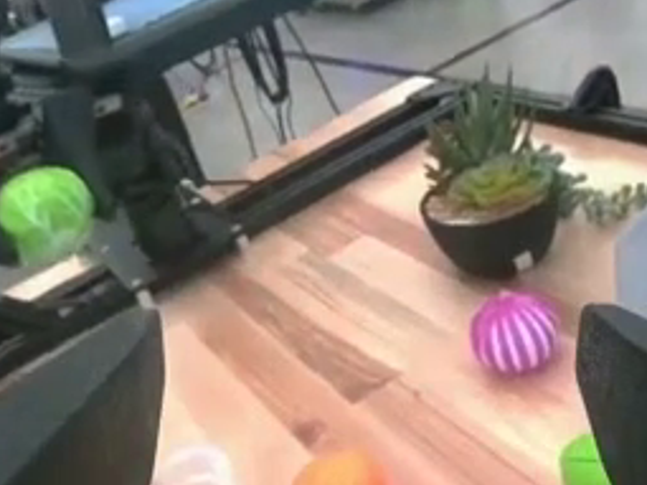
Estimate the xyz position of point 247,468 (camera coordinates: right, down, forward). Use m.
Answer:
(-0.049, 0.143, 0.531)

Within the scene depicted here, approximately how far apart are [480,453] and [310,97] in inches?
136.91

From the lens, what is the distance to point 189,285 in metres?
0.768

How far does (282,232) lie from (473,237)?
0.834 ft

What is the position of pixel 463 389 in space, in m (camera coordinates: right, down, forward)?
(0.088, 0.092, 0.531)

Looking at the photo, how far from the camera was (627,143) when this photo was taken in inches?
29.22

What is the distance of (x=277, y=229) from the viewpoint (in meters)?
0.811

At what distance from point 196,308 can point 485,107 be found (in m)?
0.303

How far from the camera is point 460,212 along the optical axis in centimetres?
59.9

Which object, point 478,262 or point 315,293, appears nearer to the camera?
point 478,262

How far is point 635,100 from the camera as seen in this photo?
9.290ft

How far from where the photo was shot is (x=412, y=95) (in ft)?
3.142

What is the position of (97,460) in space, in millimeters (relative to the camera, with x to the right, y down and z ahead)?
(-22, 21, 80)

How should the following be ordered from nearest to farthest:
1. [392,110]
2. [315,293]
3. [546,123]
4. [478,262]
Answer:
[478,262] < [315,293] < [546,123] < [392,110]

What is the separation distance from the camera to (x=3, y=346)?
737mm

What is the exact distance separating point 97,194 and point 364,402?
0.754ft

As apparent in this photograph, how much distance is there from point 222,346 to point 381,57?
11.733 feet

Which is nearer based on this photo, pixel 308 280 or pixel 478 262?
pixel 478 262

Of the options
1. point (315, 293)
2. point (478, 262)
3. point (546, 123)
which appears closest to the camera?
point (478, 262)

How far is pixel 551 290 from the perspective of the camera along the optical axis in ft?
1.943

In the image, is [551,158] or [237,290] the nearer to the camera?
[551,158]

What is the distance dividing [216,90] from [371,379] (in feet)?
11.857

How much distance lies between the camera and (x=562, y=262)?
615 millimetres
